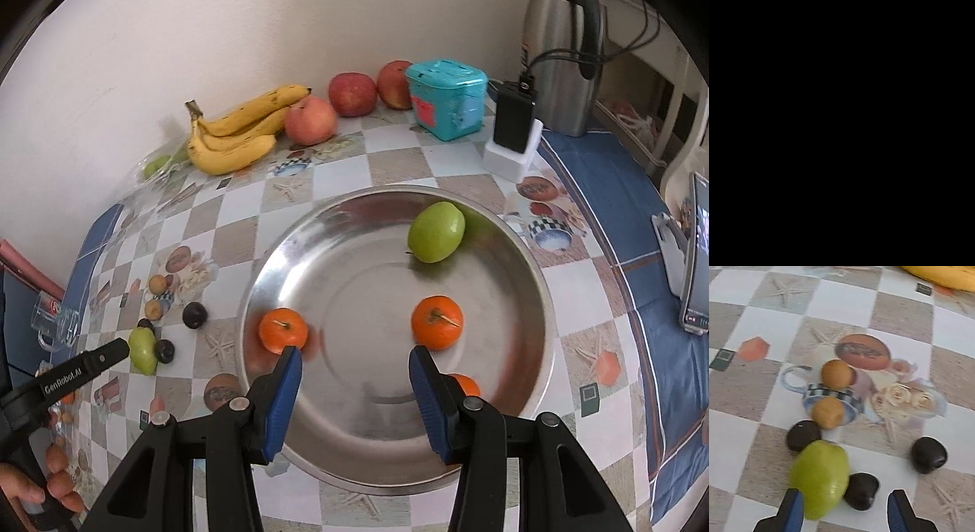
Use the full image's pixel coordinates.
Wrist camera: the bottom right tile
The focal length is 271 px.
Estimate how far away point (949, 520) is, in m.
0.192
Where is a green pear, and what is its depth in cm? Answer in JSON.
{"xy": [821, 483], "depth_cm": 16.4}
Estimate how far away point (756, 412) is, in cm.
21.7
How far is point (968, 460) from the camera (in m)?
0.212
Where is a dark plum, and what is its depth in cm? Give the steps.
Pixel: (861, 490)
Endpoints: (855, 509), (867, 473)
Span in the image = √((867 − 855)² + (509 − 473)²) = 38 px
Actual span ≈ 2.7 cm
Distance from the camera = focal length × actual span / span in the image = 271 × 2.7 / 38 = 19.3 cm
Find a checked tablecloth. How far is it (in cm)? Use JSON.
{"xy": [768, 335], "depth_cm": 24.8}
